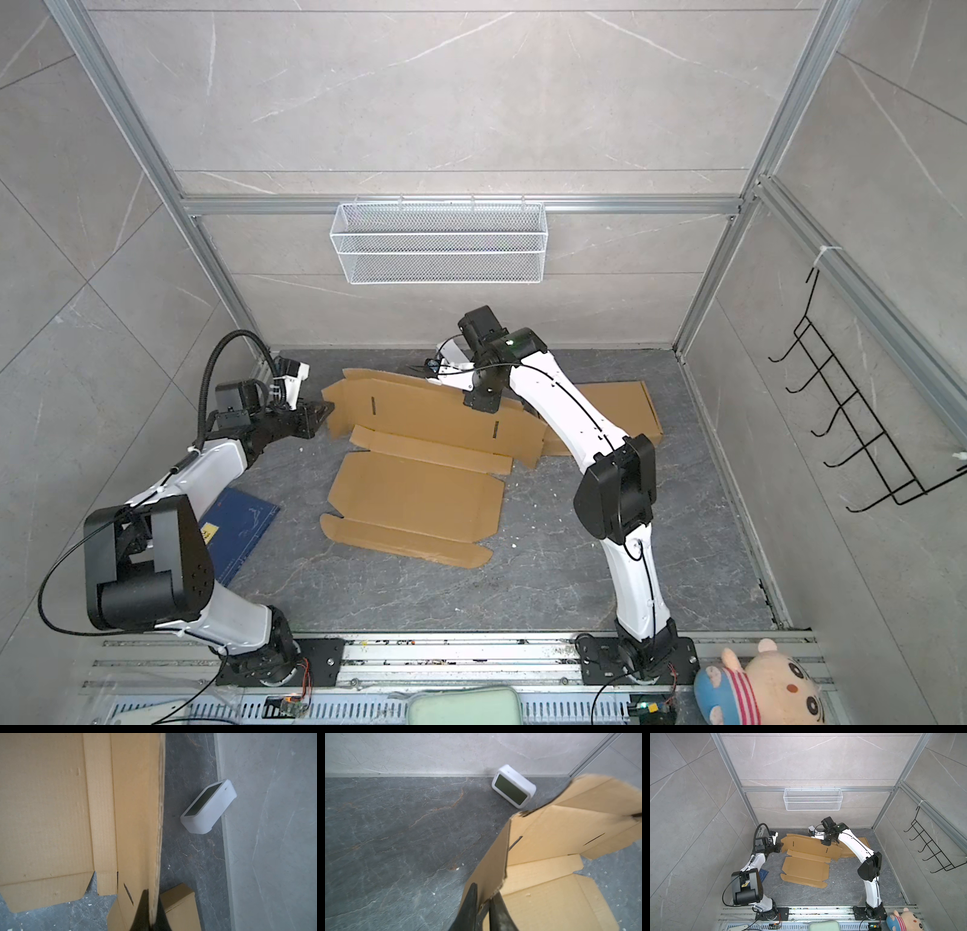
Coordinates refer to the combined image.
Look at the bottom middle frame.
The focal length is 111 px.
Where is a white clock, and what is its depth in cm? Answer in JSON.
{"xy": [513, 786], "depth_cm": 34.5}
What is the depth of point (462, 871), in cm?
24.0
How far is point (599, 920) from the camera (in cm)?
28.2
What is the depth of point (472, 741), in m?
0.338
